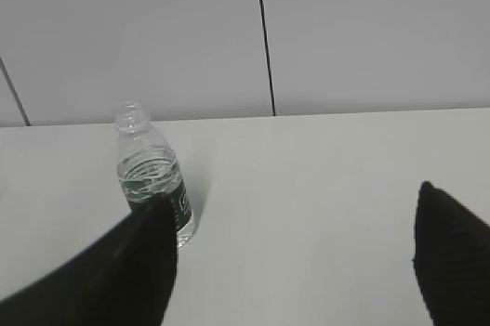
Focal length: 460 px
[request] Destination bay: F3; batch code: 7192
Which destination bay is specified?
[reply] Bay F3
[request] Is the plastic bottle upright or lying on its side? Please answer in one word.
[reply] Upright
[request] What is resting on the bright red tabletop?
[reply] The tabletop is white rather than red, and a clear plastic bottle rests on it.
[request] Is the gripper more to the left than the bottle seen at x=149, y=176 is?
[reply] no
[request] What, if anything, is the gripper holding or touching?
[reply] The gripper does not appear to be holding anything.
